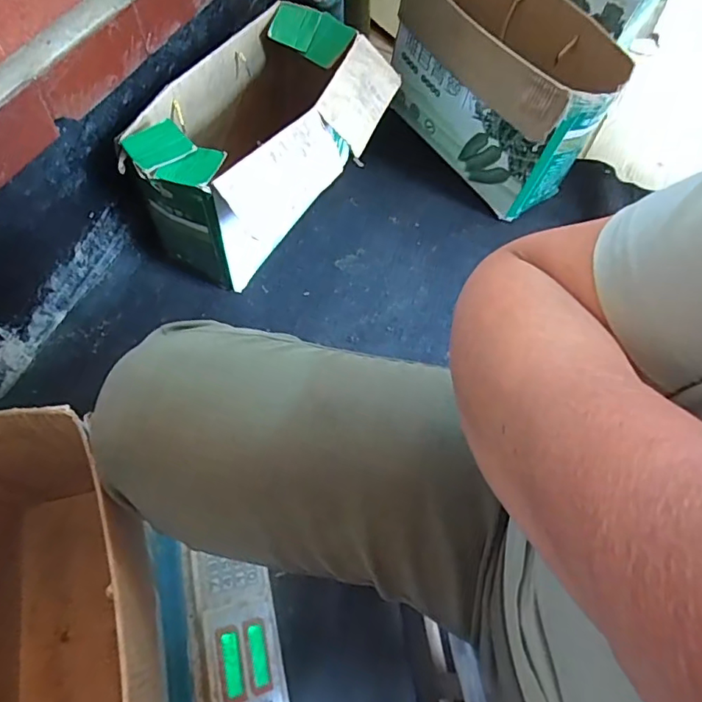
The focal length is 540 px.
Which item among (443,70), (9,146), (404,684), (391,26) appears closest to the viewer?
(9,146)

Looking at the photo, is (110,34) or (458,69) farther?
(458,69)

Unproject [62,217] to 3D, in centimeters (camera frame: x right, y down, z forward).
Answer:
(-36.6, -16.9, 64.9)

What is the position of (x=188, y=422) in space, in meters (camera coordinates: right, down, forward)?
(-0.099, 0.041, 0.334)

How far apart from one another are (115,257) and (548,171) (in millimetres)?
683

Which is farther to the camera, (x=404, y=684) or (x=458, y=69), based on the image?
(x=458, y=69)

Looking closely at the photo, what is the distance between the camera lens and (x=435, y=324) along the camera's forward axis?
853 mm

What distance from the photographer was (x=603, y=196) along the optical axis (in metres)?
0.976

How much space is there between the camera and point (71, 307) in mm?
757

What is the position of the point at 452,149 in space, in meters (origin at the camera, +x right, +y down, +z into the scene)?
(0.177, -0.353, 0.918)

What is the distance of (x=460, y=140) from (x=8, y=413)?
776mm

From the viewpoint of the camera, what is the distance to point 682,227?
0.687ft

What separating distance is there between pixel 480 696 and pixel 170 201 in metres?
0.587

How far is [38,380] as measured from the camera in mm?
729

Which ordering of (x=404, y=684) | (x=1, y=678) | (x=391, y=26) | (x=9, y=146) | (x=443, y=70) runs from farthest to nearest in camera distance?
(x=391, y=26), (x=443, y=70), (x=404, y=684), (x=1, y=678), (x=9, y=146)

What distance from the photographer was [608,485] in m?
0.119

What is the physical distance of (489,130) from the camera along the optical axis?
2.704 ft

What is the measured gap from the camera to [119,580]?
1.212 feet

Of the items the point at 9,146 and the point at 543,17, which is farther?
the point at 543,17

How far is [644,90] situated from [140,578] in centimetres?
129.6

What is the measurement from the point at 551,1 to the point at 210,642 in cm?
99.4

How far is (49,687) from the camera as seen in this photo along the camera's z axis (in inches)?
21.94

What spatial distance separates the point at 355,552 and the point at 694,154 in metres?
1.279
